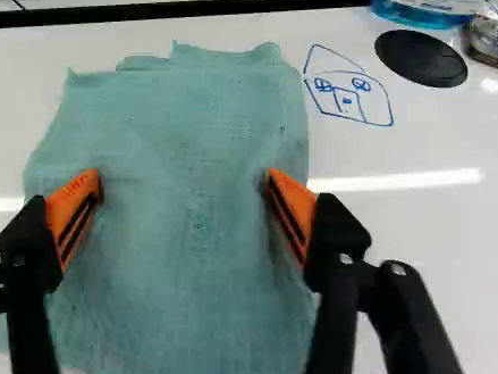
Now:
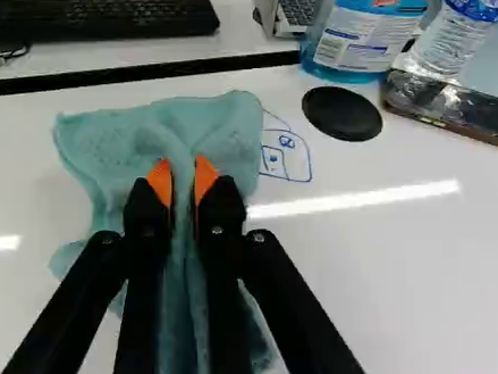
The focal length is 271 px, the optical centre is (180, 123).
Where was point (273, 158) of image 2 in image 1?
[347, 100]
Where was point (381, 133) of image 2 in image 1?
[467, 81]
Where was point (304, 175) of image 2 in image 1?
[384, 119]
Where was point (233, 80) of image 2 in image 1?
[293, 19]
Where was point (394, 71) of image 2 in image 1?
[477, 16]
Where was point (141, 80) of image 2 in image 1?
[189, 16]
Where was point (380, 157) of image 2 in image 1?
[468, 105]
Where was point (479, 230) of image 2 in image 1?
out of view
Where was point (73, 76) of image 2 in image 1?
[115, 9]
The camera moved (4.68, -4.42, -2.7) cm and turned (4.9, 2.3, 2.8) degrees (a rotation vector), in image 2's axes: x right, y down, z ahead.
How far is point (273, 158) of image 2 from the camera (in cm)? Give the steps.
Same point in image 1: (347, 100)
Lens distortion: small
Corrected for the turn = (347, 100) rotated by (-4.9, -2.3, -2.8) degrees = (331, 116)
Shift in x = 331 - 273 = 58 px
Pixels from centre = 331 - 180 = 151 px
Depth = (focal length * move right - pixels from centre * move ahead) / shift = (271 * 4.68 - 151 * (-2.7)) / 58 = (1268.28 - (-407.7)) / 58 = 1675.98 / 58 = 28.9 cm
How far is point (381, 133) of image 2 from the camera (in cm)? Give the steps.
Same point in image 1: (467, 81)
Lens distortion: too large to triangulate
Estimated depth: about 30.8 cm
